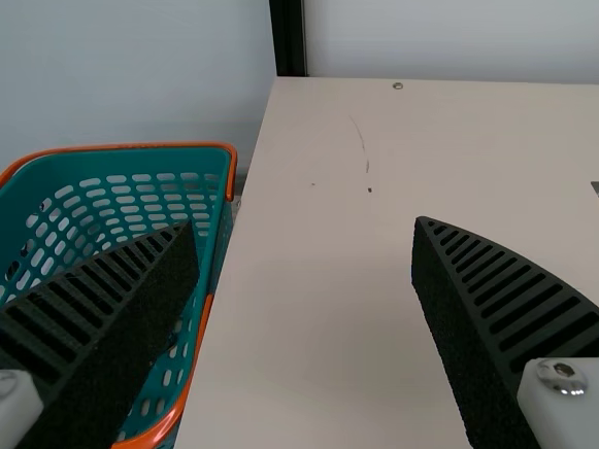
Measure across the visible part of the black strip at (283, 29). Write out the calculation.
Actual size: about 4.0 cm
Edge pixels: (272, 31), (303, 28)
Size in pixels = sqrt((303 - 272)^2 + (31 - 28)^2) = 31 px
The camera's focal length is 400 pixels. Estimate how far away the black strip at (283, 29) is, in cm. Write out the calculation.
Depth = focal length * actual size / size in pixels = 400 * 4.0 / 31 = 51.6 cm
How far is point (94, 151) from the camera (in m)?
0.525
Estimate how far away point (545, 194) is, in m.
0.411
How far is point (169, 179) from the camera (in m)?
0.573
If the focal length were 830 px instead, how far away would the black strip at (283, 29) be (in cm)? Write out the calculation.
Depth = focal length * actual size / size in pixels = 830 * 4.0 / 31 = 107.1 cm
